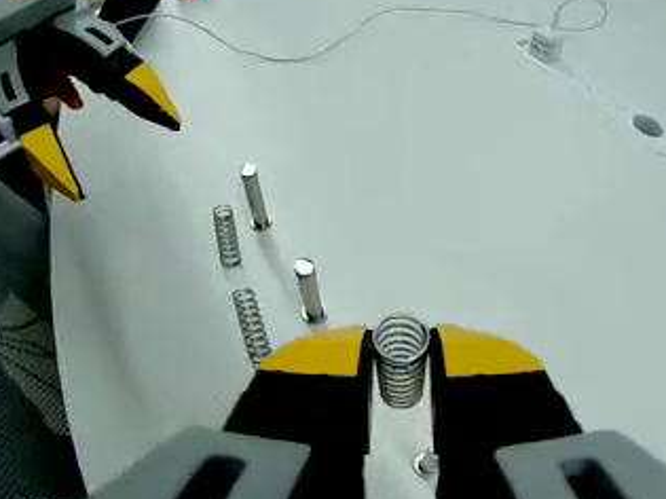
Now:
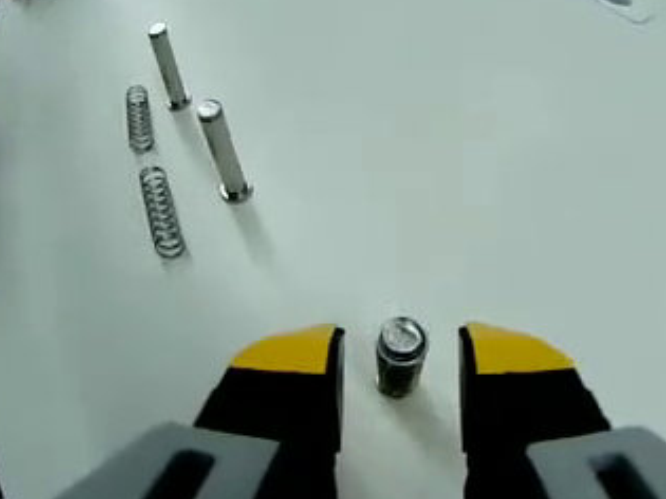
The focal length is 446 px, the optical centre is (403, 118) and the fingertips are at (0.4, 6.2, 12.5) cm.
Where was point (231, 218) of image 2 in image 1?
[308, 328]
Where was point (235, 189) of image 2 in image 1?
[314, 313]
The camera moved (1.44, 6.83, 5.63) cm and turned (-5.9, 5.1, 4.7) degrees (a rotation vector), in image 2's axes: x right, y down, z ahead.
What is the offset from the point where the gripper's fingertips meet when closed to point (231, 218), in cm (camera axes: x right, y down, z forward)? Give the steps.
In image 1: (308, 328)
Lens distortion: too large to triangulate
Depth by eye ~ 20.7 cm
Right of the camera ~ -8.6 cm
Down from the camera ~ 5.0 cm
Offset = (right, down, depth) - fingertips = (-8.6, 5.0, 20.7) - (0.4, 6.2, 12.5) = (-9.0, -1.2, 8.2) cm
Between the fingers? no
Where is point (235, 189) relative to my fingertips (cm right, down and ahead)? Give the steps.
In image 1: (314, 313)
Lens distortion: too large to triangulate
Depth by eye ~ 21.2 cm
Right of the camera ~ -8.5 cm
Down from the camera ~ 3.6 cm
Offset = (right, down, depth) - fingertips = (-8.5, 3.6, 21.2) - (0.4, 6.2, 12.5) = (-8.9, -2.6, 8.7) cm
Between the fingers? no
